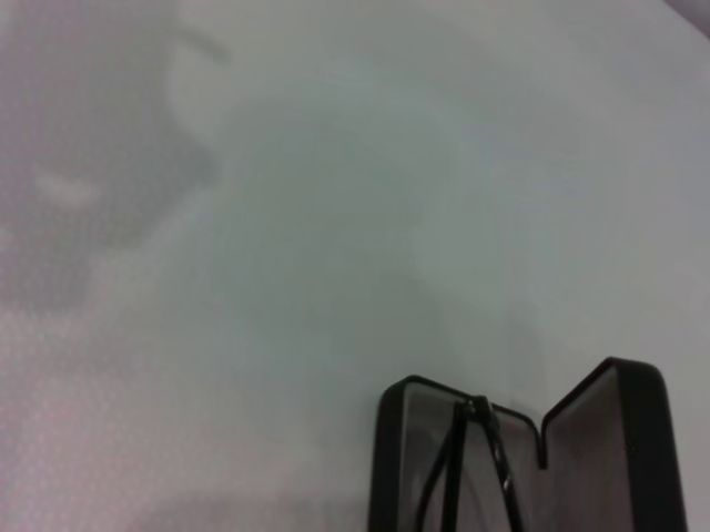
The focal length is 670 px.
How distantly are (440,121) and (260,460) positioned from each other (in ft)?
0.59

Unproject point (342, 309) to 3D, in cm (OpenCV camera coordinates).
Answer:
(-0.7, 1.5, 23.3)

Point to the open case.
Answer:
(627,444)

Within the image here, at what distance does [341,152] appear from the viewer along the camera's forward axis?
26.5 cm

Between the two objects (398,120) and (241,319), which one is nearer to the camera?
(241,319)

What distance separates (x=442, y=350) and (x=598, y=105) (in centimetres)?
22.7

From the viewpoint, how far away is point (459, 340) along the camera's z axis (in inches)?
10.07

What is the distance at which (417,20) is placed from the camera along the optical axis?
33.2 centimetres

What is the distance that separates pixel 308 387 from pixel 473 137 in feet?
0.53

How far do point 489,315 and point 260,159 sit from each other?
0.11m

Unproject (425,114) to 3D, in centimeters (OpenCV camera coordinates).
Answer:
(2.8, -6.9, 30.5)

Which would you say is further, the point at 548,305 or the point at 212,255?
the point at 548,305

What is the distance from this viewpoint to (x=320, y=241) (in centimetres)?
24.1

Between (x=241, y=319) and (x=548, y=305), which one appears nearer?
(x=241, y=319)

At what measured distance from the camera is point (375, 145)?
0.28 meters

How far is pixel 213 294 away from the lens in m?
0.21

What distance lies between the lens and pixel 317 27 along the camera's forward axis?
28.6cm

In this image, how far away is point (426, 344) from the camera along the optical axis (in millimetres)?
246
